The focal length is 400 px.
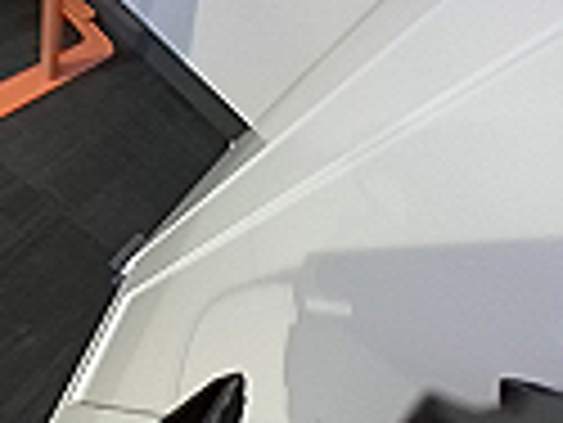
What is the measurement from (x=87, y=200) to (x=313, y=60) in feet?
2.016

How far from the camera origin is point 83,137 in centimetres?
97.3

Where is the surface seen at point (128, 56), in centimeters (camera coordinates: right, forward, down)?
(-41.5, 111.5, -42.1)

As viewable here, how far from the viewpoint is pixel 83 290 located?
0.867 metres

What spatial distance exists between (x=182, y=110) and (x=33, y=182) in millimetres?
442

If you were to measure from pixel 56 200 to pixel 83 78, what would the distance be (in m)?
0.331

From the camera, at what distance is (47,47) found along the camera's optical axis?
2.933 ft

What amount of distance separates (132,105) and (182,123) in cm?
13.8

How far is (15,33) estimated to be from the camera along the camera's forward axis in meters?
0.958

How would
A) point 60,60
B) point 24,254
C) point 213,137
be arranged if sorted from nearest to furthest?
point 24,254 < point 60,60 < point 213,137

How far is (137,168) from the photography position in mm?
1028

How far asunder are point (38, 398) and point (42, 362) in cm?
6.5

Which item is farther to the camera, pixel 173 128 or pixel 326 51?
pixel 173 128

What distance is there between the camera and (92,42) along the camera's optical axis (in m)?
1.064

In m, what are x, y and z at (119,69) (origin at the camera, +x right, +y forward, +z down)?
(-0.428, 1.087, -0.375)

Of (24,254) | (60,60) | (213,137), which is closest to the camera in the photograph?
(24,254)

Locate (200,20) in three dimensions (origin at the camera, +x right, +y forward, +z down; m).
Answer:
(-0.199, 1.008, -0.470)

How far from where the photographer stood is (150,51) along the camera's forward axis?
112.3 centimetres

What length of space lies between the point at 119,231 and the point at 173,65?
488 mm

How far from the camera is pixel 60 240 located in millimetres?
873

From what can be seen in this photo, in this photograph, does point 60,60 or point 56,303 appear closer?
point 56,303

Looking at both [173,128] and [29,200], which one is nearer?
[29,200]

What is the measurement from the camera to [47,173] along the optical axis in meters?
0.902
